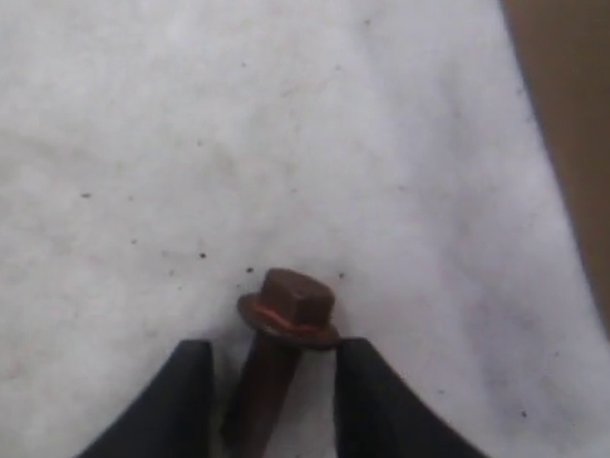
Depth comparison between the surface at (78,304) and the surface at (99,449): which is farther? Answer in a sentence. Between the surface at (78,304) and the surface at (99,449), the greater distance from the camera belongs to the surface at (78,304).
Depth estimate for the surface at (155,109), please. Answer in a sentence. From the viewpoint of this photo, the surface at (155,109) is 11.8 cm away.
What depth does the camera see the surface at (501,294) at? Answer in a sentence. The depth at the surface at (501,294) is 13.7 cm.
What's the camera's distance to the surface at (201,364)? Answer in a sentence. The camera sees the surface at (201,364) at a depth of 10.3 cm.
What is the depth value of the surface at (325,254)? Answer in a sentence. By my estimate, the surface at (325,254) is 12.9 cm from the camera.
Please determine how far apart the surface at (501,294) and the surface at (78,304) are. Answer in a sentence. The real-world distance between the surface at (501,294) and the surface at (78,304) is approximately 8.9 cm.
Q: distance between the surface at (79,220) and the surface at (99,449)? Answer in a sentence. The segment joining the surface at (79,220) and the surface at (99,449) has a length of 5.4 cm.
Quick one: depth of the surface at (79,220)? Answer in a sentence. Looking through the camera, the surface at (79,220) is about 11.8 cm away.
